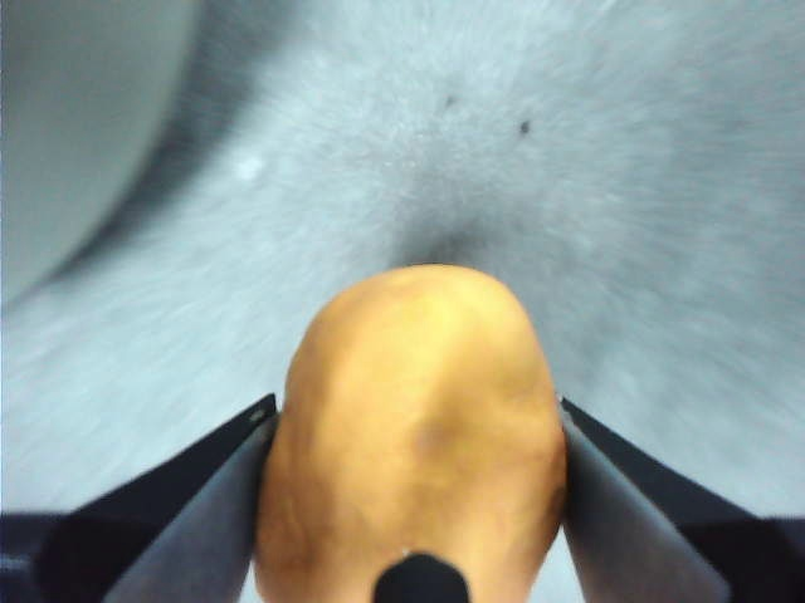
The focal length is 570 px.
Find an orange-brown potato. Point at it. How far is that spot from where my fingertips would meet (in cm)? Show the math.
Where the fingertips would meet: at (411, 409), depth ~ 13.4 cm
Orange-brown potato: at (420, 439), depth ~ 9.0 cm
Forward = object depth - fingertip depth = 9.0 - 13.4 = -4.4 cm
Right of the fingertips ~ 0.1 cm
Down from the fingertips ~ -0.4 cm
Total distance = sqrt(forward**2 + right**2 + down**2) = sqrt((-4.4)**2 + 0.1**2 + (-0.4)**2) = 4.4 cm
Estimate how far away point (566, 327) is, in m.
0.179
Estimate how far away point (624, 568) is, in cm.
9.4
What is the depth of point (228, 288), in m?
0.186
